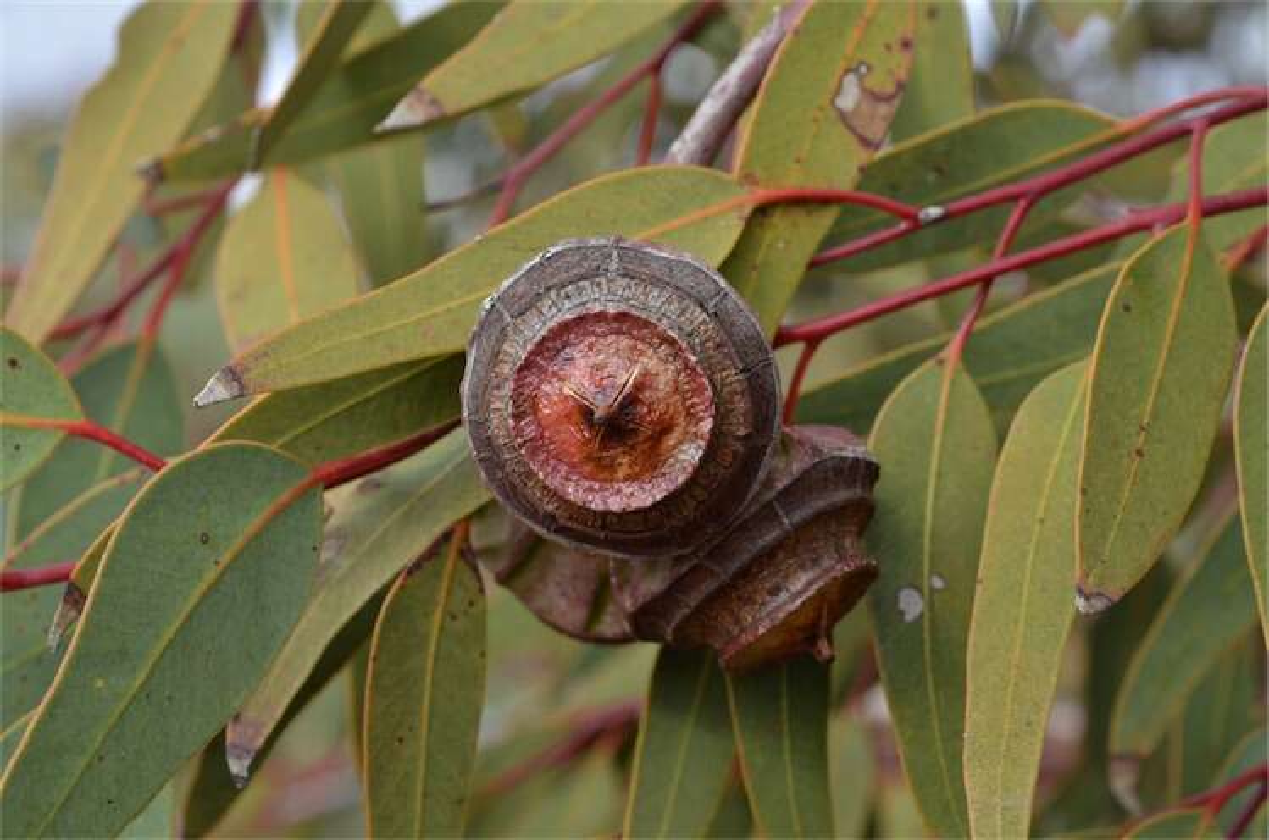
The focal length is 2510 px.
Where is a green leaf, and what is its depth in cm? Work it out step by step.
Location: (478, 273)
Edge pixels: (204, 395), (732, 182)
Apparent size = sqrt((732 - 204)**2 + (395 - 182)**2) = 569 px
True size ~ 8.6 cm
Depth = focal length * true size / apparent size = 2510 * 8.6 / 569 = 37.9 cm
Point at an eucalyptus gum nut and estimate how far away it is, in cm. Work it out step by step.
Location: (622, 398)
Edge pixels: (517, 273), (727, 530)
Apparent size = sqrt((727 - 517)**2 + (530 - 273)**2) = 332 px
True size ~ 4.6 cm
Depth = focal length * true size / apparent size = 2510 * 4.6 / 332 = 34.8 cm
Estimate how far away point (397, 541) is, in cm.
39.7
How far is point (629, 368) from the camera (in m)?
0.340
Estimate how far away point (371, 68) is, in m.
0.493
